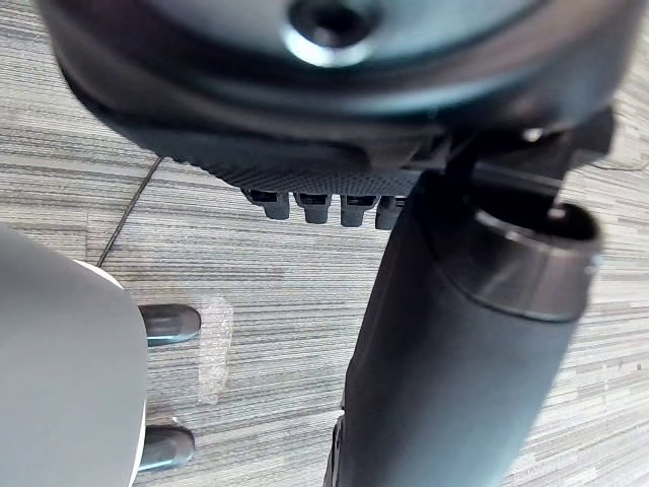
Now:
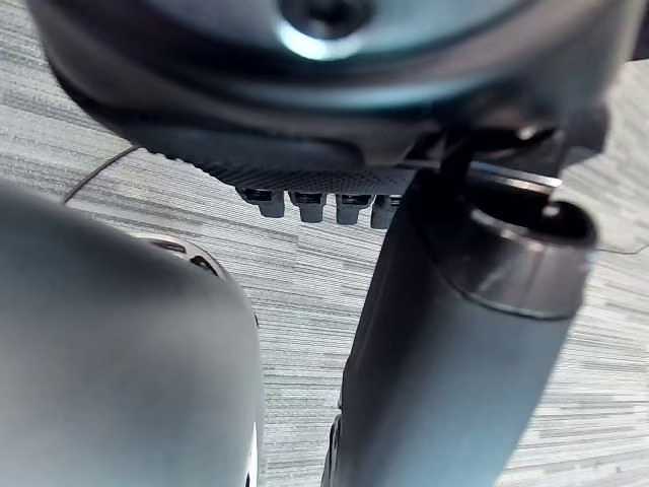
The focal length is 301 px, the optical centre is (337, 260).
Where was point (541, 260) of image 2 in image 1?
moved
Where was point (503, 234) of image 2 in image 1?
on the gripper
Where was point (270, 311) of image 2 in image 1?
[347, 255]
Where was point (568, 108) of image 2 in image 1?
on the gripper
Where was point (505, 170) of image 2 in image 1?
moved
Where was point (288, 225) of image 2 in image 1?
hidden
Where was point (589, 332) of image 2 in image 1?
[626, 246]
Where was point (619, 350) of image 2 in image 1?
out of view
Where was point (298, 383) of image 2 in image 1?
hidden
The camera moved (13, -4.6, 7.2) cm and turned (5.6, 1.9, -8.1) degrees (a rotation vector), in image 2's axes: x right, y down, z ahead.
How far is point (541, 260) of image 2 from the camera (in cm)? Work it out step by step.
In image 1: it moved, so can't triangulate
Depth ≈ 4.0 cm
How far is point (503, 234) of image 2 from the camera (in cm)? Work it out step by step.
In image 1: it moves with the camera, so can't triangulate
Depth ≈ 4.1 cm
